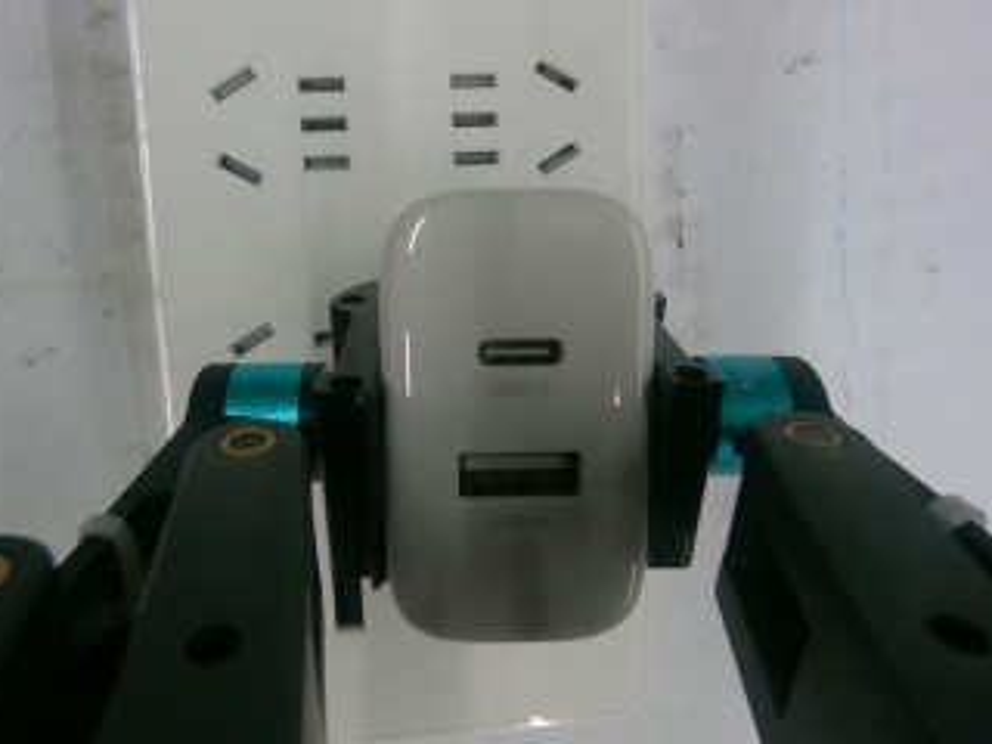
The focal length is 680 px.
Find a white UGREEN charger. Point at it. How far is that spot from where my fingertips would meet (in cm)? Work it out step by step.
Where the fingertips would meet: at (489, 410), depth: about 11.2 cm
White UGREEN charger: at (516, 283), depth: about 8.5 cm
Forward = object depth - fingertip depth = 8.5 - 11.2 = -2.7 cm
Right of the fingertips: about 0.1 cm
Down from the fingertips: about -1.8 cm
Distance = sqrt(forward^2 + right^2 + down^2) = sqrt((-2.7)^2 + 0.1^2 + (-1.8)^2) = 3.2 cm
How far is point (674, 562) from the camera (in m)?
0.092
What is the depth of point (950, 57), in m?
0.148
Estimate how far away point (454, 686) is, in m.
0.124
